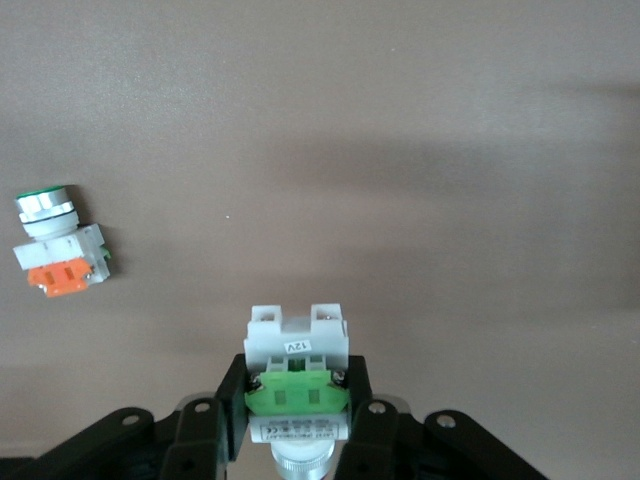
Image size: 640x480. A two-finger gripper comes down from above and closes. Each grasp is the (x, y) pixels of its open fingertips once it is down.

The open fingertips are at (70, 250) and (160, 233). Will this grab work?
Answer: No

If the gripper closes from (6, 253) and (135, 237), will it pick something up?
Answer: Yes

